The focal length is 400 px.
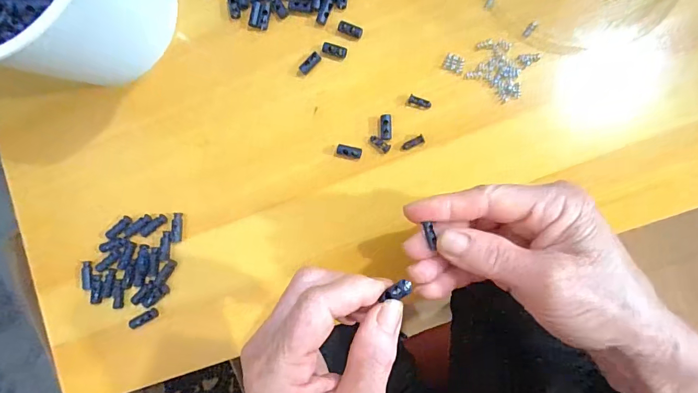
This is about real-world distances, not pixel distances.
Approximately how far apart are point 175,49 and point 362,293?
264 millimetres

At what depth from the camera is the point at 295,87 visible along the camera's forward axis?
316 millimetres

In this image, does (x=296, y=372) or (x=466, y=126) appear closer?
(x=296, y=372)

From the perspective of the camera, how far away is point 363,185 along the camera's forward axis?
30.3 centimetres

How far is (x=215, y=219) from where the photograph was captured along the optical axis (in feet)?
1.064

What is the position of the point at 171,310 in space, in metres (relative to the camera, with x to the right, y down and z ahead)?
(-0.142, 0.092, 0.324)

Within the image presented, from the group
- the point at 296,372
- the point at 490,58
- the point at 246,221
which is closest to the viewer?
the point at 296,372

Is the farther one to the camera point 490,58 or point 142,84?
point 142,84

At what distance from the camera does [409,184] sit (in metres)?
0.296

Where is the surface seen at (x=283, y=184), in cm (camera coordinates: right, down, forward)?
(-5.1, -1.0, 31.8)

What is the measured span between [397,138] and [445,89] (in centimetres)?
5.0

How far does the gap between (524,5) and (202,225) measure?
0.964 ft

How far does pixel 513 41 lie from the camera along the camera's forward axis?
11.42 inches

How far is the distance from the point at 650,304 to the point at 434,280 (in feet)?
0.337

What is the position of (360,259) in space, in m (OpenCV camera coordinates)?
(0.008, 0.047, 0.299)

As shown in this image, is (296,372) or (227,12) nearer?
(296,372)

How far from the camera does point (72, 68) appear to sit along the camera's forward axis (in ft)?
0.915

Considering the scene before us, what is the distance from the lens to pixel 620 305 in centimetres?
18.9

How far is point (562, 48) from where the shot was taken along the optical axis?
0.283m

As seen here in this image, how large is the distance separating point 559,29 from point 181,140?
300 mm

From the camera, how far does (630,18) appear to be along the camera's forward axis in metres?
0.279

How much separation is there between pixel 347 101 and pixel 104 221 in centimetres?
22.7

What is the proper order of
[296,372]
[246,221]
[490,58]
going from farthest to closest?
[246,221] → [490,58] → [296,372]
